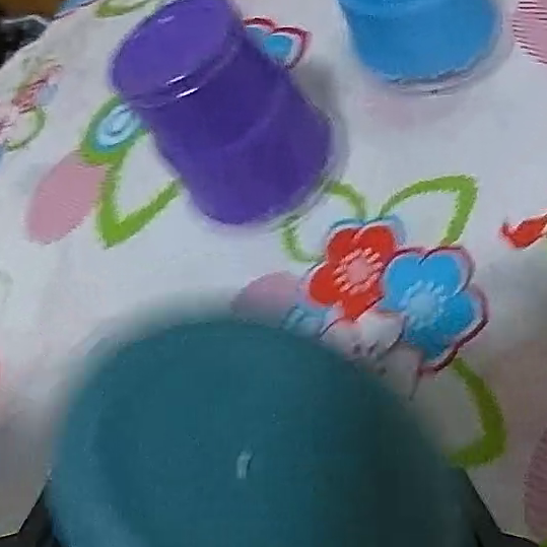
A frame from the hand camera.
Teleop here, how wide is the purple cup at <225, 113> so I can set the jaws (inches)? 2.2
How far away from the viewer does the purple cup at <225, 113> sit (inches)? 8.1
